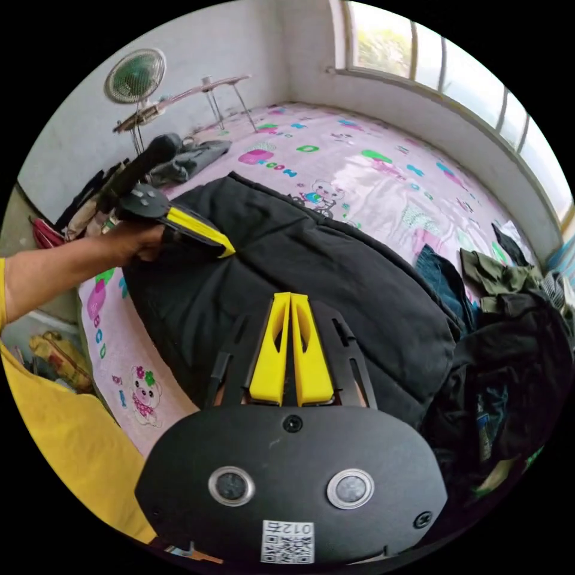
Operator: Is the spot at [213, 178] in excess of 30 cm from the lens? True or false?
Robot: True
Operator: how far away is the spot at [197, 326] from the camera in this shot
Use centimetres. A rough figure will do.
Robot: Around 22 cm
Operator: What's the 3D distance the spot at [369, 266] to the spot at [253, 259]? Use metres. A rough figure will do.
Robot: Around 0.19 m
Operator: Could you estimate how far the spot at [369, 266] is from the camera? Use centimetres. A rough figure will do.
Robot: Around 25 cm
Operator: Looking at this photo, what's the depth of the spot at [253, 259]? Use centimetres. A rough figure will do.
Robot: Around 26 cm
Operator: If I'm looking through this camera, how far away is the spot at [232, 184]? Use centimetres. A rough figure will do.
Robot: Around 38 cm
